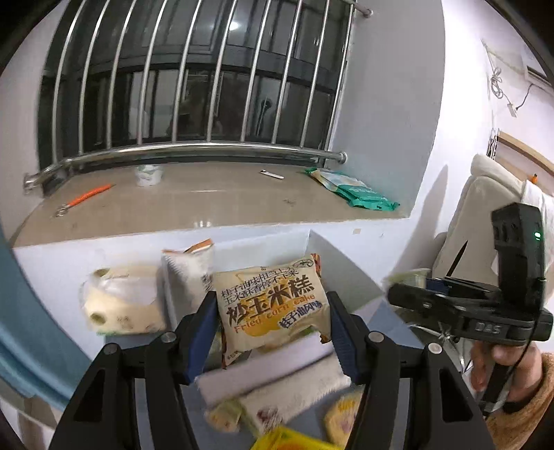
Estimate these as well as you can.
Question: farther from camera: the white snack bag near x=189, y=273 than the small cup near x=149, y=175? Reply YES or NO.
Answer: NO

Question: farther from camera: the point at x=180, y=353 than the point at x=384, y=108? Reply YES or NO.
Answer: NO

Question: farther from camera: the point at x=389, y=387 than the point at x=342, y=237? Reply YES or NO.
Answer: NO

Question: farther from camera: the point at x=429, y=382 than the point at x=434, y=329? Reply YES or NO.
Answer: NO

